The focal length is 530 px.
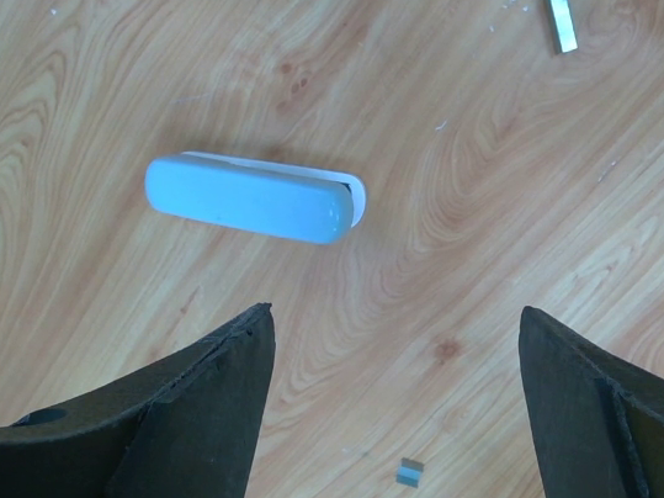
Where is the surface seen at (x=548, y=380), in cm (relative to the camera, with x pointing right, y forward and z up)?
(4.9, 11.4, -2.9)

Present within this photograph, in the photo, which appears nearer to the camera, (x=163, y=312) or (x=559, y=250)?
(x=559, y=250)

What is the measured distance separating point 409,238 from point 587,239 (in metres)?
0.095

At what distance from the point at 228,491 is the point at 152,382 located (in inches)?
1.36

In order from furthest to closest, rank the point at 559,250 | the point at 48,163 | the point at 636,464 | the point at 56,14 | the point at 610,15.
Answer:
1. the point at 48,163
2. the point at 56,14
3. the point at 559,250
4. the point at 610,15
5. the point at 636,464

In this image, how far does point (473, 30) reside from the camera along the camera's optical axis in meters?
0.254

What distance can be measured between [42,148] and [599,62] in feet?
1.000

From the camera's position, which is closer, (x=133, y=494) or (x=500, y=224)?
(x=133, y=494)

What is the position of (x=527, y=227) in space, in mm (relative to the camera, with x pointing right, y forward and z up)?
(104, 273, 11)

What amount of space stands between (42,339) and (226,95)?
0.200m

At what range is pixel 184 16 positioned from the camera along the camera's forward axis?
0.285m

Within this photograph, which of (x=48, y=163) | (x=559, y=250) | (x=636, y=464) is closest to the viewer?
(x=636, y=464)

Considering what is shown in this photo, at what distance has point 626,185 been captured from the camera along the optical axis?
0.256 m

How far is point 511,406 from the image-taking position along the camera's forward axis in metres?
0.302

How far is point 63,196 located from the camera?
32.9cm

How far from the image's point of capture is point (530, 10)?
0.807 feet

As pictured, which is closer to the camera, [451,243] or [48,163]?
[451,243]

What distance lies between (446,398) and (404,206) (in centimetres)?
11.8

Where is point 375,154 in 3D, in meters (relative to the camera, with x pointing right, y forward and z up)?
(0.023, 0.281, 0.050)

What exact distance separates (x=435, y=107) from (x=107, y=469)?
0.781 ft

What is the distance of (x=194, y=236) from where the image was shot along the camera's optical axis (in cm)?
31.7

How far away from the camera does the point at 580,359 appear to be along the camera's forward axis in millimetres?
97

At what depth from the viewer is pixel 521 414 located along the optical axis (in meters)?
0.302
